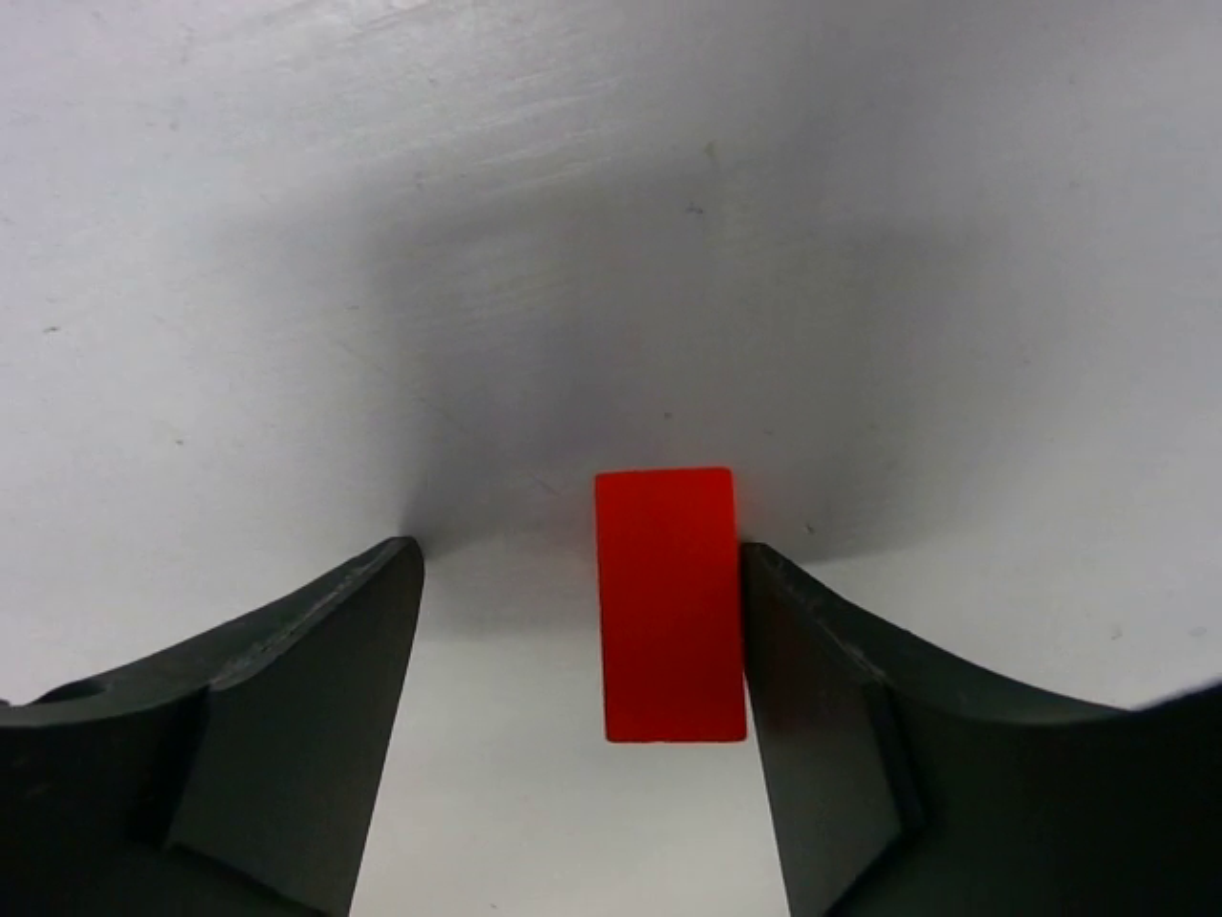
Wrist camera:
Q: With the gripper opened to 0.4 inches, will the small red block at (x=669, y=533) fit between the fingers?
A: no
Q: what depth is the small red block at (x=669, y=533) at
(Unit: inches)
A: around 5.3 inches
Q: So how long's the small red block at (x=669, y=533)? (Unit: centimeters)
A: around 4.9 centimeters
